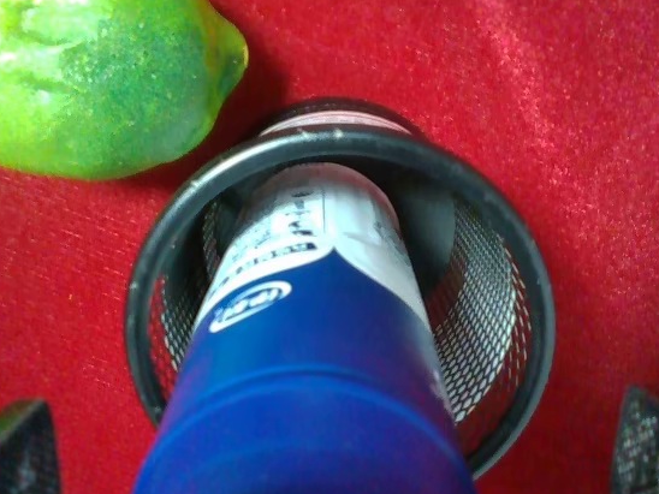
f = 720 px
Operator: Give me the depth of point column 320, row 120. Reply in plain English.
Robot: Measured from the camera, point column 320, row 120 is 0.184m away.
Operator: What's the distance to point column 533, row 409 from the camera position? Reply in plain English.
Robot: The distance between the lens and point column 533, row 409 is 0.157m.
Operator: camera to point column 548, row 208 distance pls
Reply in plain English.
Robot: The image puts point column 548, row 208 at a depth of 0.244m.
